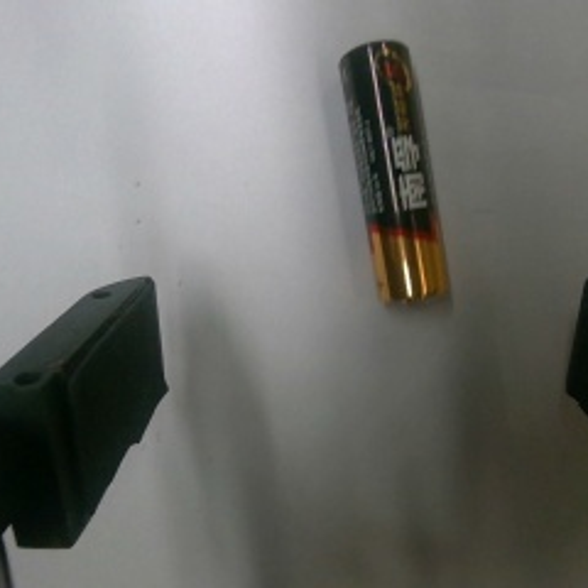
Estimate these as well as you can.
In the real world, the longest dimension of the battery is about 49 millimeters.
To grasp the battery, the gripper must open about 14 millimeters.
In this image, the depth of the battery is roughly 99 millimeters.
